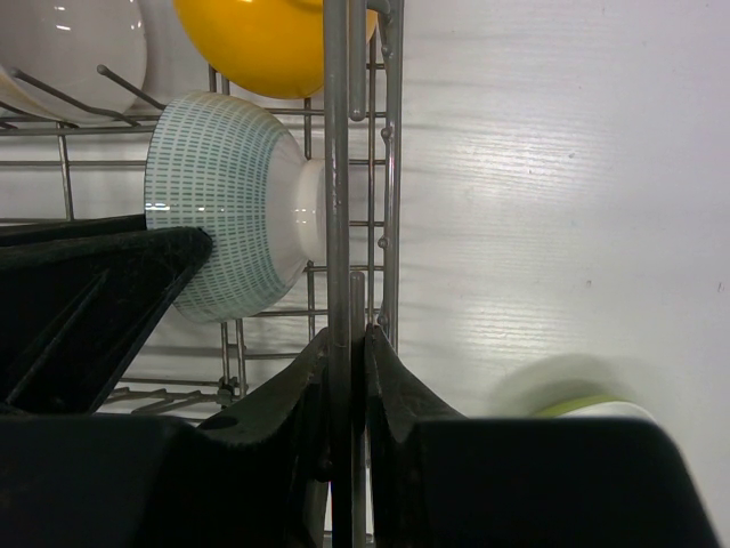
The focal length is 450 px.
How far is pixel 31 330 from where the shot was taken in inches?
5.41

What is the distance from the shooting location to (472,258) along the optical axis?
322mm

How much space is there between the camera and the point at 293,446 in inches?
2.80

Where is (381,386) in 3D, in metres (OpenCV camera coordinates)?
(0.003, 0.022, 0.092)

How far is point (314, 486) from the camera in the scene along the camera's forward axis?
91mm

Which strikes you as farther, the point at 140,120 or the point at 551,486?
the point at 140,120

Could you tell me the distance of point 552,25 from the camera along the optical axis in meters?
0.290

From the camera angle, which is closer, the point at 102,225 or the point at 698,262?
the point at 102,225

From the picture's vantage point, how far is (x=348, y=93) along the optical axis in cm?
11.5

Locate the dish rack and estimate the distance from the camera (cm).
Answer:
[337,171], 11.3 cm

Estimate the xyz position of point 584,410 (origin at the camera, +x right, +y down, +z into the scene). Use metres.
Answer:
(0.146, 0.089, 0.300)

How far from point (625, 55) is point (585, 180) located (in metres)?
0.083

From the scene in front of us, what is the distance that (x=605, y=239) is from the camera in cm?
31.4

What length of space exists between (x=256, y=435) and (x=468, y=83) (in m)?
0.293

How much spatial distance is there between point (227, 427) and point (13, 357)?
108 millimetres

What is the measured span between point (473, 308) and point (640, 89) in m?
0.182

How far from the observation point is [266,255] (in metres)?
0.190

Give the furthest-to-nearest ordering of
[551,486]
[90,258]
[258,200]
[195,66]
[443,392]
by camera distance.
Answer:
[443,392] → [195,66] → [258,200] → [90,258] → [551,486]
